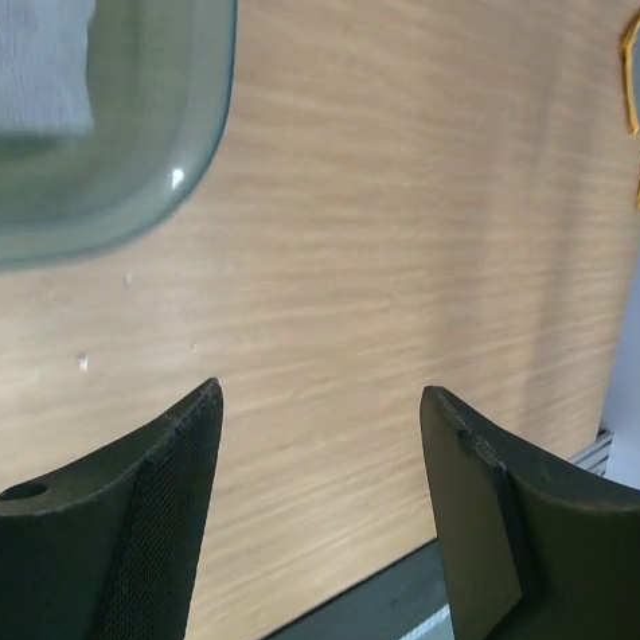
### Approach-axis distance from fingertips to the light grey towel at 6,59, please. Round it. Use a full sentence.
The forward distance from the fingertips along the gripper's pointing direction to the light grey towel at 6,59 is 6 inches.

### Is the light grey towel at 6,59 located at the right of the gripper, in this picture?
No.

